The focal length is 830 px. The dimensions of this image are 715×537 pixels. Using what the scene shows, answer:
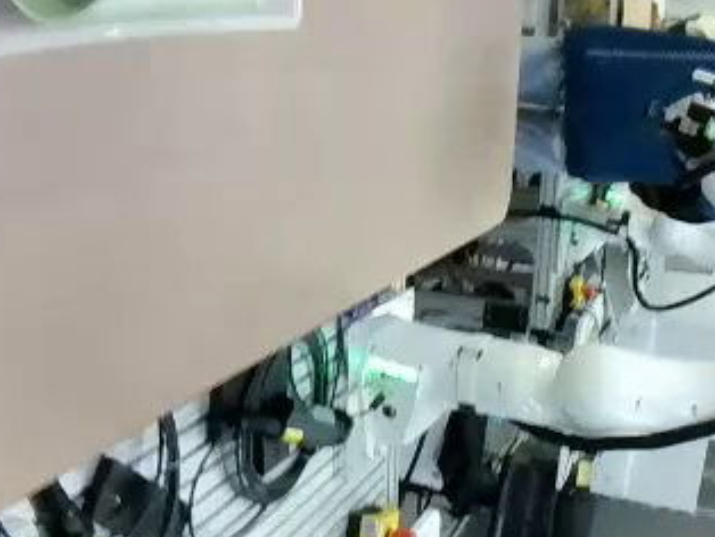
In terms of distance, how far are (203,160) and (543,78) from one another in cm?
101.2

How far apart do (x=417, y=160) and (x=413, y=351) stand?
0.361 meters

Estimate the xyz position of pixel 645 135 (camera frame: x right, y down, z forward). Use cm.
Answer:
(47.2, -22.6, 129.8)

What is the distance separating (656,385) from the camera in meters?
1.001

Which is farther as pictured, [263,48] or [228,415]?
[228,415]

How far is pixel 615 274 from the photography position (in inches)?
119.57

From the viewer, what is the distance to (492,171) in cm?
113.6

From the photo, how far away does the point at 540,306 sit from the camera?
2.615 m

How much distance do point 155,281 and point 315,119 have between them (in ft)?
0.723

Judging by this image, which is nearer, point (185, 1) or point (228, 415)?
point (185, 1)

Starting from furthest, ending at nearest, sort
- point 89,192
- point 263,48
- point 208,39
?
point 263,48, point 208,39, point 89,192

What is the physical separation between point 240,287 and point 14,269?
8.63 inches

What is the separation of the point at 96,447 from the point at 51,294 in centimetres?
10.4

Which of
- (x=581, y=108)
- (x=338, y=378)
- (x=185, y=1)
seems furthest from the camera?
(x=581, y=108)

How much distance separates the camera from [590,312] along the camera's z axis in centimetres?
288.5

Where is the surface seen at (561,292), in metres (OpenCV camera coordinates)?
(0.682, 0.075, 2.714)

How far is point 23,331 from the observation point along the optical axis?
0.414 meters

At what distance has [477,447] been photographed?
264.6cm

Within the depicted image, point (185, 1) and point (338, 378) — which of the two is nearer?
point (185, 1)

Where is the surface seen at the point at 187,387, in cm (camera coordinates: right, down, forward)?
(-11.7, 8.1, 55.5)

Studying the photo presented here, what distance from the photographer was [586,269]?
2844 mm

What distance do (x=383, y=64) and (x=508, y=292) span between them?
7.048ft

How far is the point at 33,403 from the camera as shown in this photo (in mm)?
424
